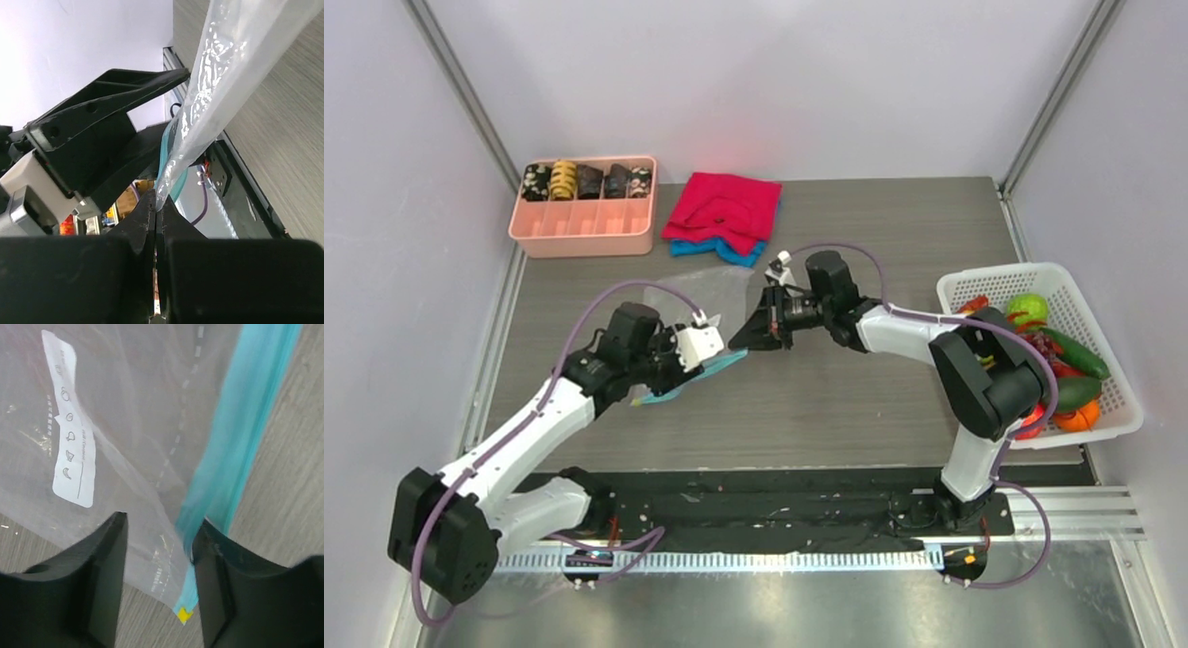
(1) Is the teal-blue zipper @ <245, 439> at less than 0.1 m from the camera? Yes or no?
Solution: no
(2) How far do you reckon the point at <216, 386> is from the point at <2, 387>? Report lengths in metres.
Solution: They're about 0.219 m apart.
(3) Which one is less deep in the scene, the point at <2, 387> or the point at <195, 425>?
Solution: The point at <195, 425> is closer to the camera.
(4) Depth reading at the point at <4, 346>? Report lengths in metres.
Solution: 0.266 m.
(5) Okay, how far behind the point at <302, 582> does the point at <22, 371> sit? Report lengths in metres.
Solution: The gap is 0.225 m.
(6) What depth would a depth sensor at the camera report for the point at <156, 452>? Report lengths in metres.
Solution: I'd estimate 0.240 m.
